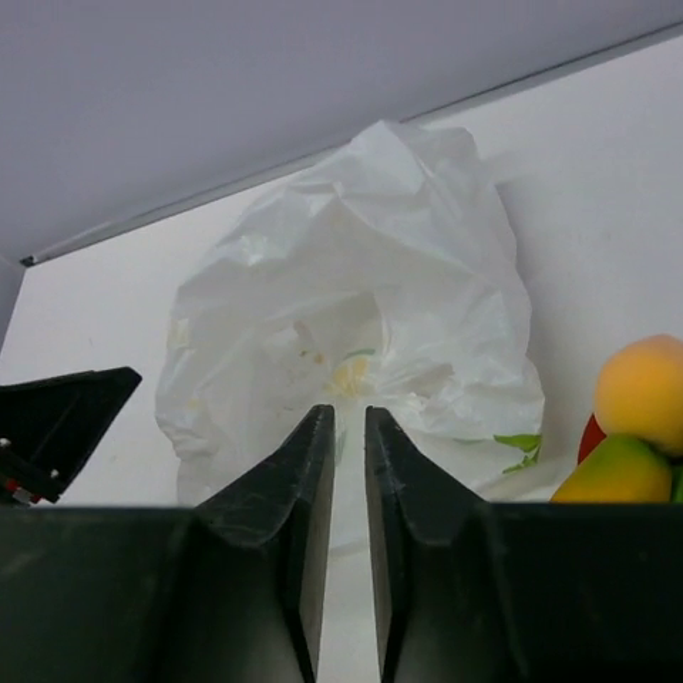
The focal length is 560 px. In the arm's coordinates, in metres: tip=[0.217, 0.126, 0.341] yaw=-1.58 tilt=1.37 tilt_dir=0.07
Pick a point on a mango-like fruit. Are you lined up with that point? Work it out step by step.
Mango-like fruit: pixel (658, 397)
Where the gripper would land if lowered vertically: (526, 562)
Error right in the image ≈ 0.106 m
Error up in the image ≈ 0.083 m
Image right, in the arm's axes = (cos(yaw), sin(yaw)) = (cos(-1.58), sin(-1.58)) = (-0.009, -1.000)
Image up, in the arm's axes = (-sin(yaw), cos(yaw)) = (1.000, -0.009)
Move = error right * image right + error up * image up = 0.106 * (-0.009, -1.000) + 0.083 * (1.000, -0.009) = (0.082, -0.107) m
Target = tip + move = (0.217, 0.126) + (0.082, -0.107) = (0.299, 0.019) m
Length of the move = sqrt(0.082^2 + (-0.107)^2) = 0.135 m
Lined up (within 0.02 m)? 0.135 >= 0.02, so no
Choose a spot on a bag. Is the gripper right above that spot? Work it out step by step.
Bag: pixel (275, 333)
Where the gripper would land if lowered vertically: (526, 562)
Error right in the image ≈ -0.171 m
Error up in the image ≈ 0.183 m
Image right, in the arm's axes = (cos(yaw), sin(yaw)) = (cos(-1.58), sin(-1.58)) = (-0.009, -1.000)
Image up, in the arm's axes = (-sin(yaw), cos(yaw)) = (1.000, -0.009)
Move = error right * image right + error up * image up = -0.171 * (-0.009, -1.000) + 0.183 * (1.000, -0.009) = (0.185, 0.169) m
Target = tip + move = (0.217, 0.126) + (0.185, 0.169) = (0.402, 0.295) m
Length of the move = sqrt(0.185^2 + 0.169^2) = 0.251 m
Lined up (within 0.02 m)? 0.251 >= 0.02, so no
